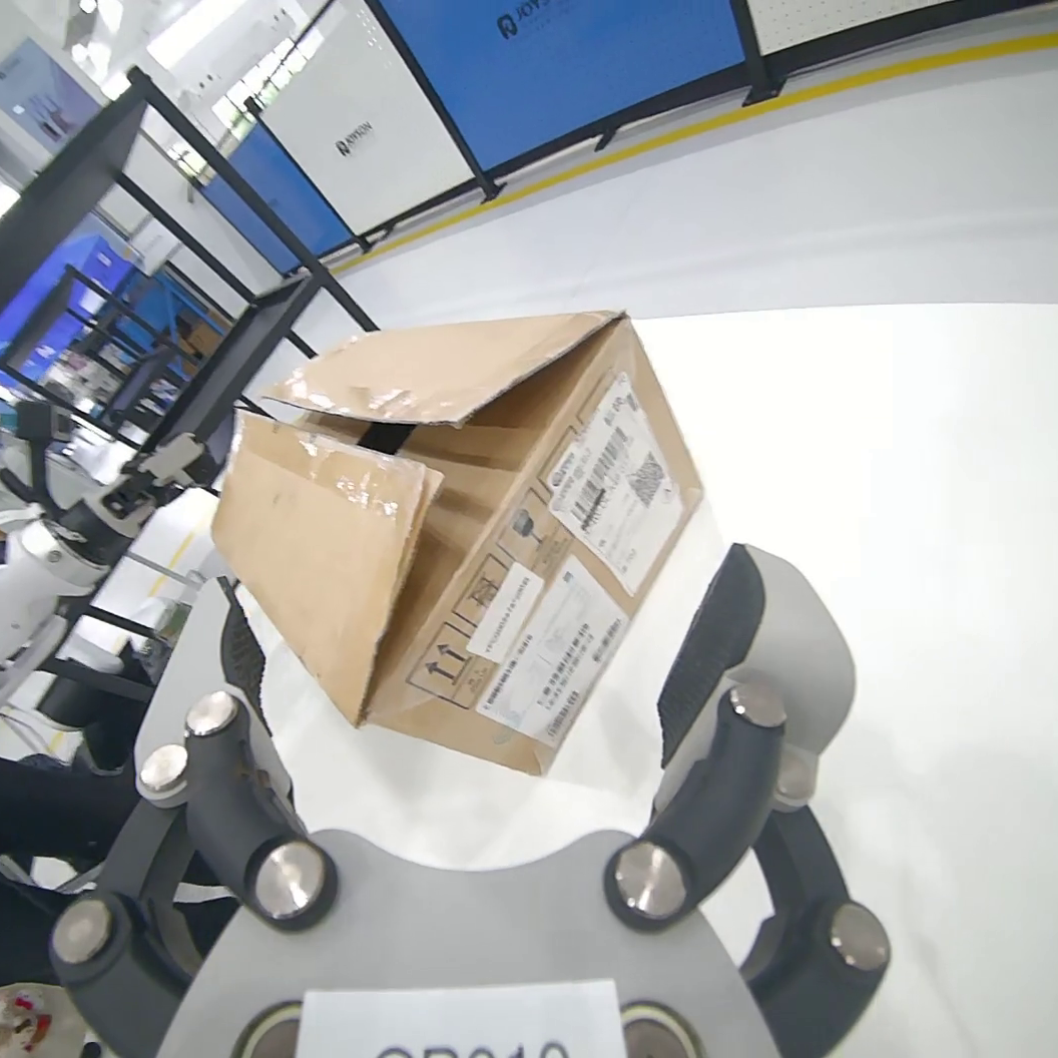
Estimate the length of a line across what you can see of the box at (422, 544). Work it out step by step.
True size ~ 22.6 cm
Edge pixels: (333, 702), (551, 317)
Size in the image = sqrt((551 - 333)**2 + (702 - 317)**2) = 442 px
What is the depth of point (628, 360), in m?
0.252
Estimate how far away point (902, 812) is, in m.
0.210
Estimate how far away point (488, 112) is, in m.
2.299
